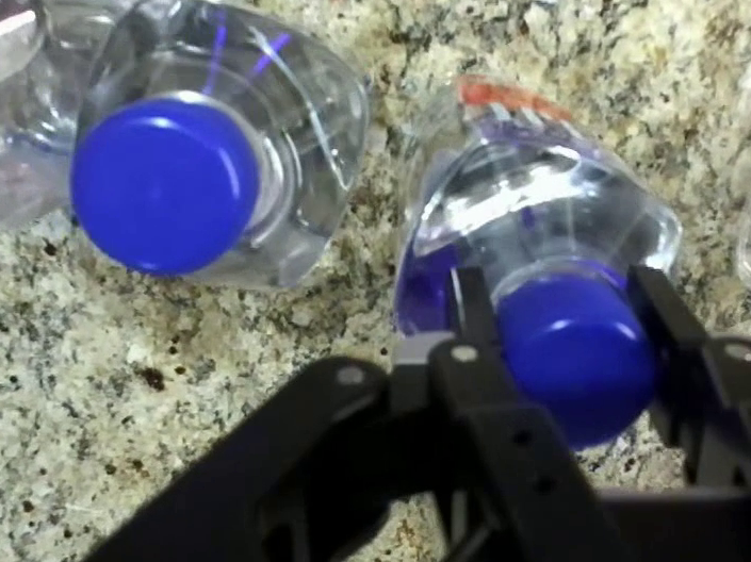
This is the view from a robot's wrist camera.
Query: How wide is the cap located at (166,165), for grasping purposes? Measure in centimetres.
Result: approximately 3.0 cm
